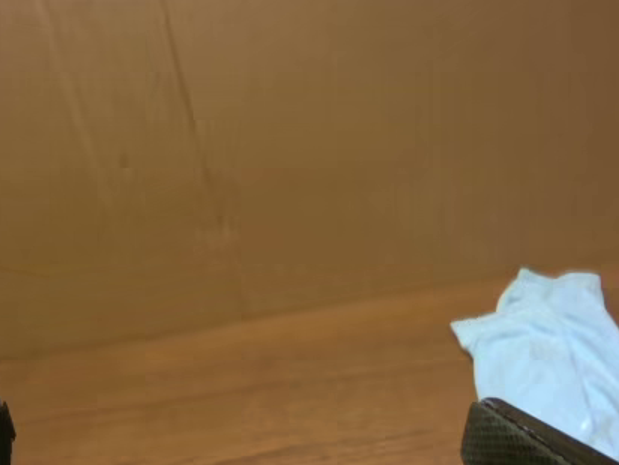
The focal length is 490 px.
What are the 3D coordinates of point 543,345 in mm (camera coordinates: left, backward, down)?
(-205, -464, 101)

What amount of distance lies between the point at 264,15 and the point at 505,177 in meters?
0.336

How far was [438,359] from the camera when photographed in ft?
1.636

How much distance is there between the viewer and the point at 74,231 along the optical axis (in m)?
0.614

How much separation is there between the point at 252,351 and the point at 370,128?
11.75 inches

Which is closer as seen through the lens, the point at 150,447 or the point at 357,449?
the point at 357,449

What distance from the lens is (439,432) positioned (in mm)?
402

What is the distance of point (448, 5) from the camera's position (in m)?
0.550

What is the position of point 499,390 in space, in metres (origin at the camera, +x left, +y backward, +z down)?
(-0.155, -0.426, 0.131)

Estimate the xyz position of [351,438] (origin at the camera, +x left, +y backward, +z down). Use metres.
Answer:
(-0.034, -0.410, 0.172)

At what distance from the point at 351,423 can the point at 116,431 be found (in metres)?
0.240

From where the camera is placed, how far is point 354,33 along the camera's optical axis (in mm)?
554

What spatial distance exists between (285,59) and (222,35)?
7.6 cm

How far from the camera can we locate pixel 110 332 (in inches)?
26.01

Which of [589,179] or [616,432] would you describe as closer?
[616,432]

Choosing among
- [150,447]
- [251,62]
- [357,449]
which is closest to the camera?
[357,449]

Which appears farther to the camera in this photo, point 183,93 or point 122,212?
point 122,212

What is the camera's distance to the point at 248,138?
58.5 centimetres

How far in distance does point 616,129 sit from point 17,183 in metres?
0.724

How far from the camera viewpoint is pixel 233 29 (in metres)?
0.546

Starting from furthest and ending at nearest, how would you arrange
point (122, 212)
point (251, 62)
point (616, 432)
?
point (122, 212) > point (251, 62) > point (616, 432)

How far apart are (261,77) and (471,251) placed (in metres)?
0.333

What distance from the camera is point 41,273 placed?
2.070ft
